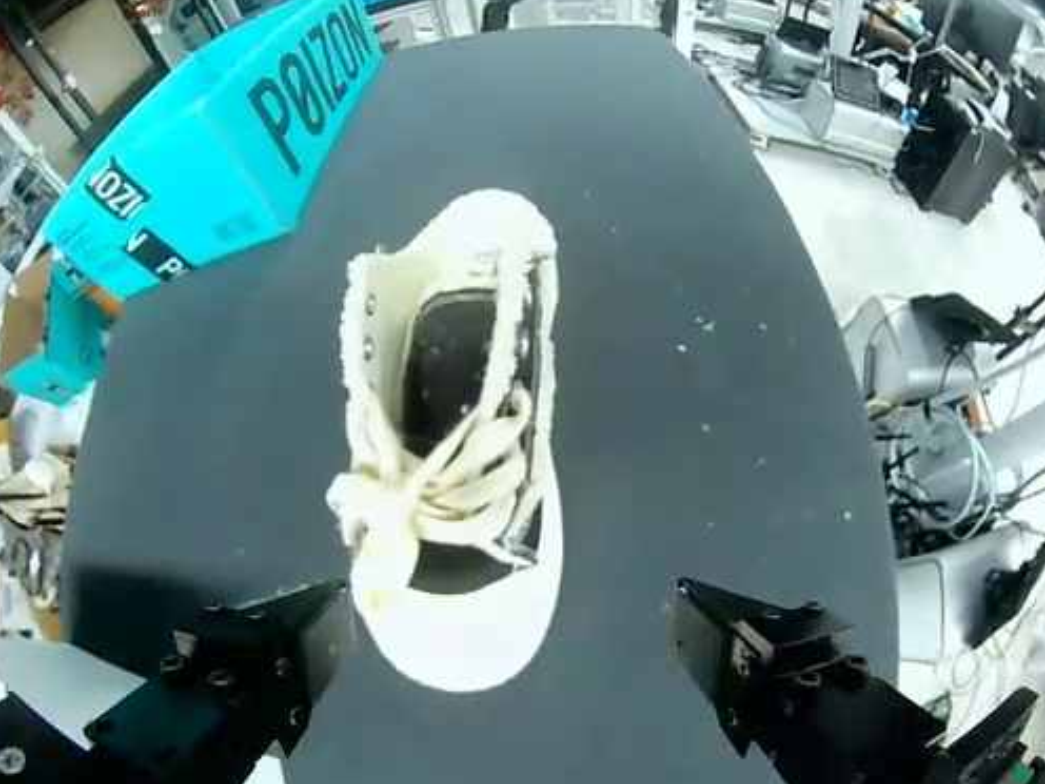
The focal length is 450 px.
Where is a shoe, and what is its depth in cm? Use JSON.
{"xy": [443, 496], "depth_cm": 14.9}
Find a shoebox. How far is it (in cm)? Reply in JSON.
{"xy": [205, 173], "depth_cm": 24.2}
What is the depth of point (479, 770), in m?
0.178
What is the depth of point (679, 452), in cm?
22.1
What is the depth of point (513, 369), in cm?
14.7
